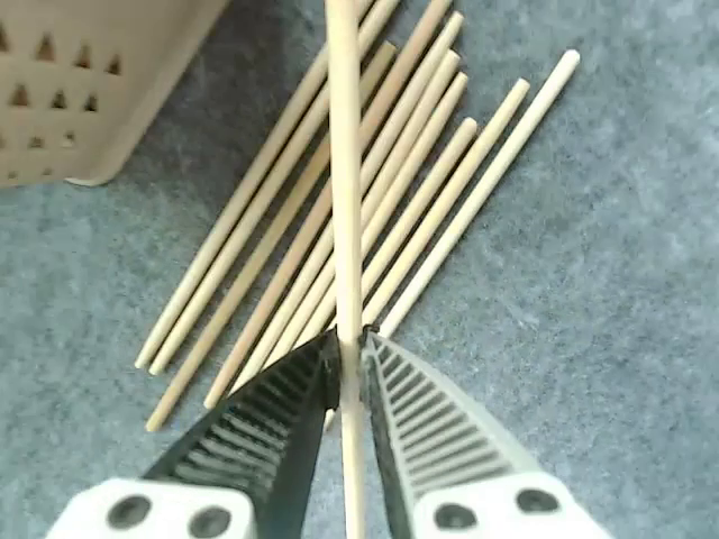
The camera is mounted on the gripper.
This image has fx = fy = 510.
<question>Pixel (x=70, y=87) and pixel (x=622, y=331): which is further from the camera?</question>
<answer>Pixel (x=622, y=331)</answer>
<question>What's the distance to pixel (x=276, y=72) from the camera position?</question>
<answer>Roughly 19.1 centimetres</answer>
<question>How far would I have to move to get from pixel (x=335, y=510) to pixel (x=622, y=331) in a straight line?</question>
<answer>Roughly 14.6 centimetres</answer>
<question>What is the distance between the camera and pixel (x=647, y=439)?</question>
<answer>Roughly 20.4 centimetres</answer>
<question>Range to pixel (x=454, y=300)?</question>
<answer>Roughly 20.2 centimetres</answer>
<question>Along the viewing direction, how far away is pixel (x=335, y=510)?</question>
<answer>Roughly 23.1 centimetres</answer>
<question>Can you estimate how far pixel (x=647, y=439) is from pixel (x=454, y=300)?</question>
<answer>Roughly 9.6 centimetres</answer>
